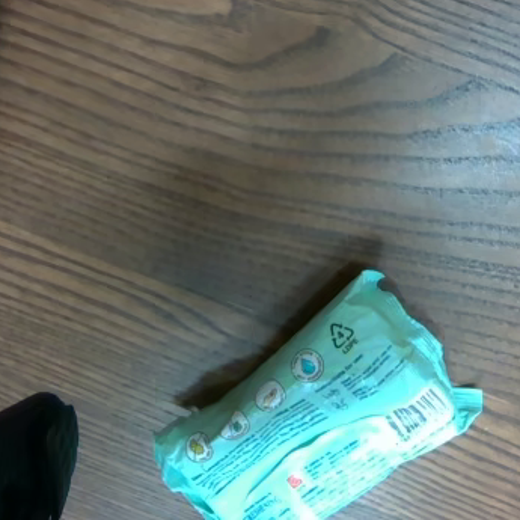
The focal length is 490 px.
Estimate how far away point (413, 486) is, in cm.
22.6
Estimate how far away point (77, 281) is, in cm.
22.2
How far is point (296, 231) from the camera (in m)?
0.207
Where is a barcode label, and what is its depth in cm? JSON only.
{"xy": [425, 415], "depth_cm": 19.7}
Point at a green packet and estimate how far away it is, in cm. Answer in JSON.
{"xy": [348, 404], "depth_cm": 19.3}
